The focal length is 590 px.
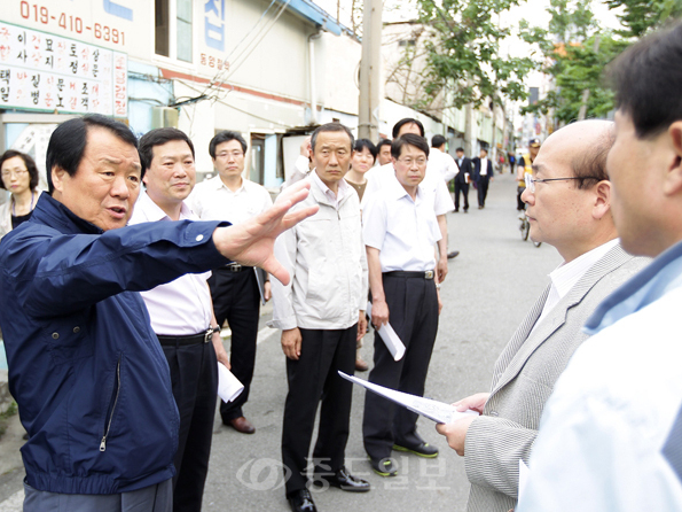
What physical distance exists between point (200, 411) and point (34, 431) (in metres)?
1.12

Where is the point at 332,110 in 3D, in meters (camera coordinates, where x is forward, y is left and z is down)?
(12.66, 0.17, -3.14)

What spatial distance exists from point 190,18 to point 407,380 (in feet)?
19.6

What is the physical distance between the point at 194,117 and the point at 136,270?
6579 millimetres

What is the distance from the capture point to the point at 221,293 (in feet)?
14.3

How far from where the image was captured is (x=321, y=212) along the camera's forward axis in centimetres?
332

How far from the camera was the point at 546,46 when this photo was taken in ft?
62.0

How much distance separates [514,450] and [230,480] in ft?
8.29

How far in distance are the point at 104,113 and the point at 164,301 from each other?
386 cm

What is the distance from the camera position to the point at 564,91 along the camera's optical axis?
785 inches

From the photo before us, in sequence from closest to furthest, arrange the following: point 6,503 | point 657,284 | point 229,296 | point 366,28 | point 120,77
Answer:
point 657,284 < point 6,503 < point 229,296 < point 120,77 < point 366,28

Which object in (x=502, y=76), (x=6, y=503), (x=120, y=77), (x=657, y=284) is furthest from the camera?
(x=502, y=76)

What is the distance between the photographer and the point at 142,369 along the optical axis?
175 centimetres

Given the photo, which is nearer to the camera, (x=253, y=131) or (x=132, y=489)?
(x=132, y=489)

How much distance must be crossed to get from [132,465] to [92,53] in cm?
502

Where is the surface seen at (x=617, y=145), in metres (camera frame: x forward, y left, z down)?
(0.84, -0.40, -0.16)

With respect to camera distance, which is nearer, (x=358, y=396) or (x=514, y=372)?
(x=514, y=372)

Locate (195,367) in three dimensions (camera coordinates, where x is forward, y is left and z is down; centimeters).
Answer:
(273, 68, 52)

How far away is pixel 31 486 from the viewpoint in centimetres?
171

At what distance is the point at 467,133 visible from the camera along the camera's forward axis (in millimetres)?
26586

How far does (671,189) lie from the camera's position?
758mm

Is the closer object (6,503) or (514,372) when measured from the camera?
(514,372)

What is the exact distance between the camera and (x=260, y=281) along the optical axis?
15.0 feet
